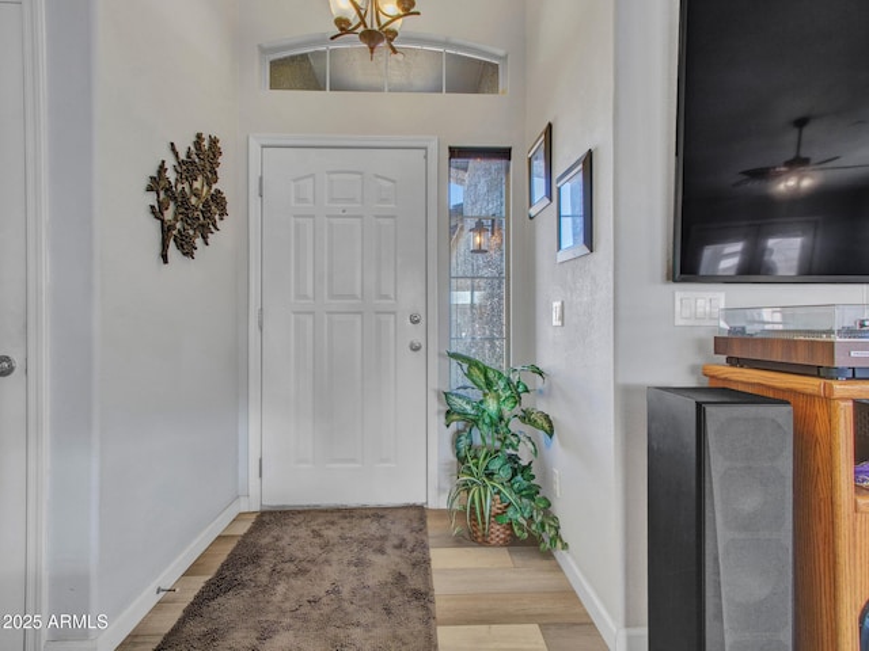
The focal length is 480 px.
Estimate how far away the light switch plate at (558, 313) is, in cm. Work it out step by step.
Opposite edges: (557, 300), (557, 326)
Physical size ≈ 11.2 cm
Size in pixels = 326 − 300 = 26 px
Depth = focal length × physical size ÷ size in pixels = 480 × 11.2 ÷ 26 = 206.8 cm
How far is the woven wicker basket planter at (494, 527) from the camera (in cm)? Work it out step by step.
Opposite edges: (497, 497), (497, 546)
Physical size ≈ 22.3 cm
Size in pixels = 546 − 497 = 49 px
Depth = focal length × physical size ÷ size in pixels = 480 × 22.3 ÷ 49 = 218.4 cm
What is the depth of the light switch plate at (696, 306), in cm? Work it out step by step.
Opposite edges: (674, 306), (725, 306)
Physical size ≈ 15.5 cm
Size in pixels = 725 − 674 = 51 px
Depth = focal length × physical size ÷ size in pixels = 480 × 15.5 ÷ 51 = 145.9 cm
